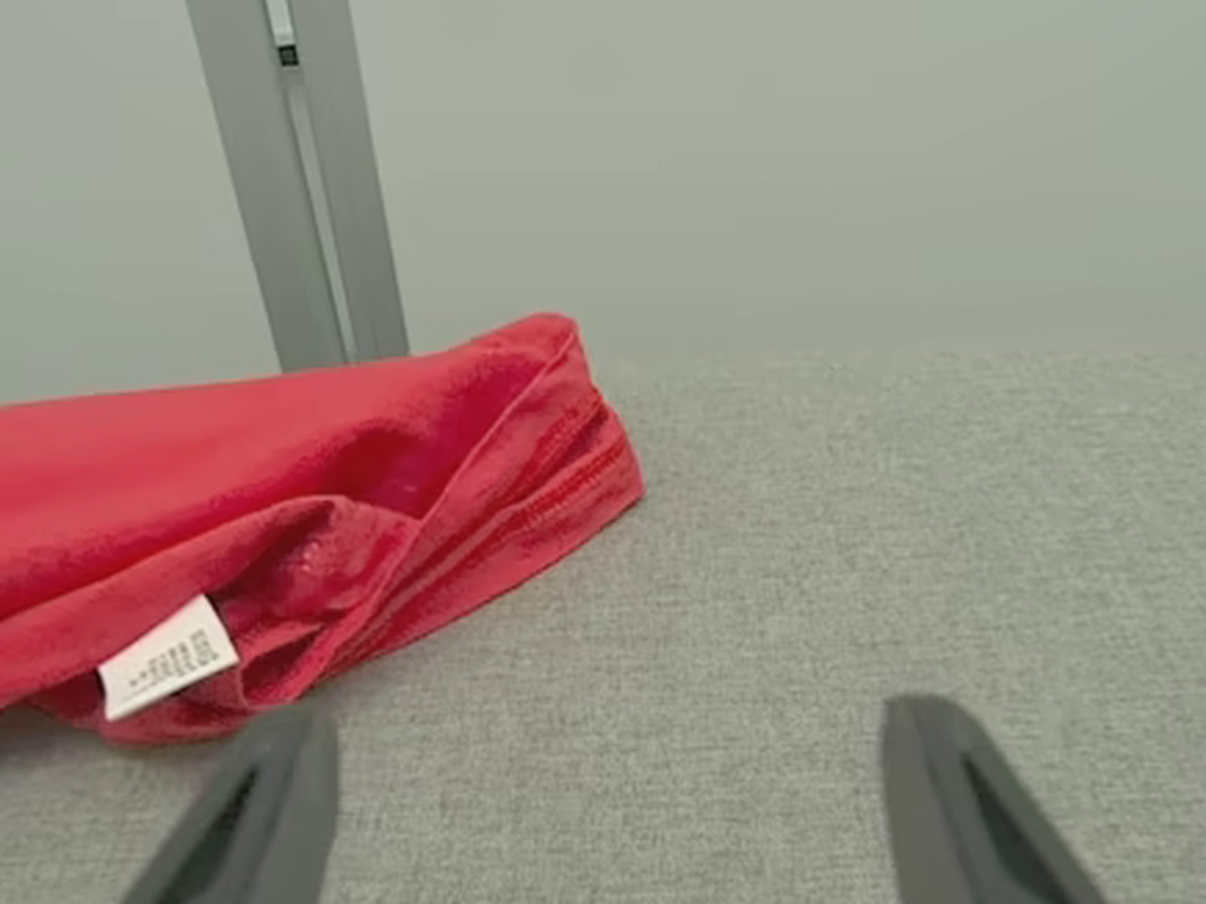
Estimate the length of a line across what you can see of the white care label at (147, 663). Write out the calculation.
Real size ~ 2.6 cm
Opposite edges: (103, 685), (222, 627)
Size in the image = sqrt((222 - 103)**2 + (685 - 627)**2) = 132 px
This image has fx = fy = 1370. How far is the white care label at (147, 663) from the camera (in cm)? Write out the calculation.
Distance = focal length * real size / size in the image = 1370 * 2.6 / 132 = 27.0 cm
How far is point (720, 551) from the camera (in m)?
0.328
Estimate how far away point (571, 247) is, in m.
0.726
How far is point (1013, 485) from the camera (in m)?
0.344
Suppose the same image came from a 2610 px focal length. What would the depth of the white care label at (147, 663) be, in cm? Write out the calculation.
Distance = focal length * real size / size in the image = 2610 * 2.6 / 132 = 51.4 cm
